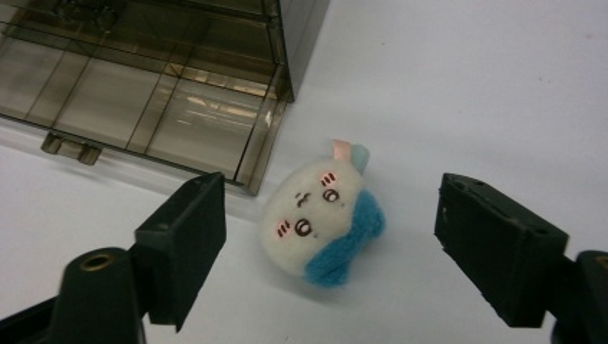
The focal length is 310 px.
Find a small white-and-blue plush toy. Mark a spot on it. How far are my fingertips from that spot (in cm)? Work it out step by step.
Where the fingertips would meet: at (328, 189), depth ≈ 11.2 cm
Small white-and-blue plush toy: at (324, 217), depth ≈ 14.3 cm
Ahead = object depth - fingertip depth = 14.3 - 11.2 = 3.1 cm
Right of the fingertips ≈ 0.1 cm
Down from the fingertips ≈ 1.4 cm
Distance = √(ahead² + right² + down²) = √(3.1² + 0.1² + 1.4²) = 3.4 cm
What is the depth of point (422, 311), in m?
0.16
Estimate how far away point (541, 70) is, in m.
0.20
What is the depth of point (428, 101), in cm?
19.9
